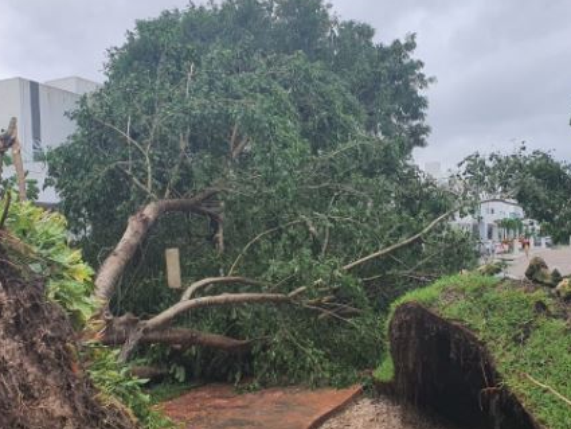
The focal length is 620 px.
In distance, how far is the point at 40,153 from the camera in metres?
8.11

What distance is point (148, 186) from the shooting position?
24.7ft

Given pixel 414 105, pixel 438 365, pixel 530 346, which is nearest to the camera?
pixel 530 346

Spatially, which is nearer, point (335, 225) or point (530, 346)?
point (530, 346)

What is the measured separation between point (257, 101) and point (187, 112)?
33.5 inches

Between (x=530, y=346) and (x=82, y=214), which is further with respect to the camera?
(x=82, y=214)

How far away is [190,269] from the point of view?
769 cm

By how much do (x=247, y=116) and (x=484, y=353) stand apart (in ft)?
14.2

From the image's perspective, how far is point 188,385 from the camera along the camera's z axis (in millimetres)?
7253

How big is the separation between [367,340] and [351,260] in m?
1.02

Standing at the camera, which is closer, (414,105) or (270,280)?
(270,280)

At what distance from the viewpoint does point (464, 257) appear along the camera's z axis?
788cm

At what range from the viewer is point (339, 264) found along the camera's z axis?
6684 mm

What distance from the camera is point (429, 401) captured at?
549 centimetres

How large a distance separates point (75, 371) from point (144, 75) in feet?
21.1

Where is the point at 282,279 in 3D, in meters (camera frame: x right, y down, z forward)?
(-0.03, 0.71, 6.78)

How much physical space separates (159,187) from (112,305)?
159 centimetres

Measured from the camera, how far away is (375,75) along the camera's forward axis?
16302 mm

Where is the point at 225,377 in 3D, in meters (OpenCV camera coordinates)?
(-0.72, 1.94, 7.44)

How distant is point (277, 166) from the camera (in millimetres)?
7067

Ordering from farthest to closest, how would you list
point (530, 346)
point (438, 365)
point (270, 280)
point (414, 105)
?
point (414, 105) > point (270, 280) > point (438, 365) > point (530, 346)

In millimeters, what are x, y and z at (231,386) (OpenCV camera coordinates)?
(-609, 1962, 7106)

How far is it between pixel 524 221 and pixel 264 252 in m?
3.36
